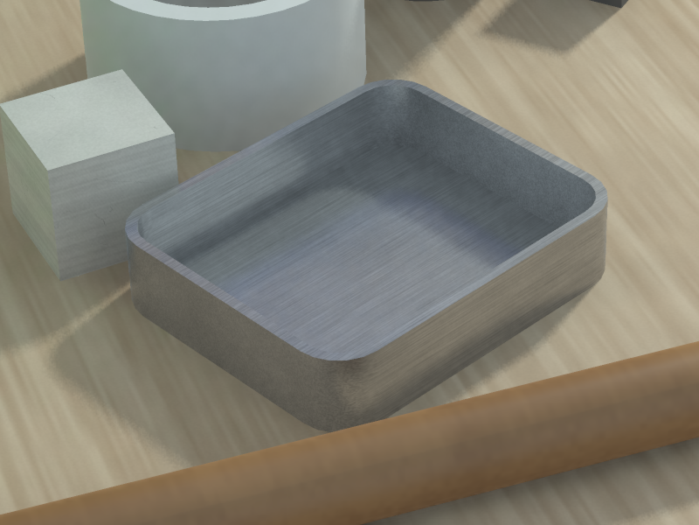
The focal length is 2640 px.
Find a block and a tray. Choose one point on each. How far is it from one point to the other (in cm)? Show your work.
Block: pixel (85, 168), depth ≈ 76.1 cm
Tray: pixel (366, 252), depth ≈ 78.1 cm
Gap in the image plane ≈ 8.5 cm
Depth gap = 78.1 - 76.1 = 2.0 cm
Straight-line distance = sqrt(gap in the image plane^2 + depth gap^2) = sqrt(8.5^2 + 2.0^2) = 8.7 cm
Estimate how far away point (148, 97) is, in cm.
82.6
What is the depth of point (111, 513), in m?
0.659
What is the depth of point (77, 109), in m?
0.780
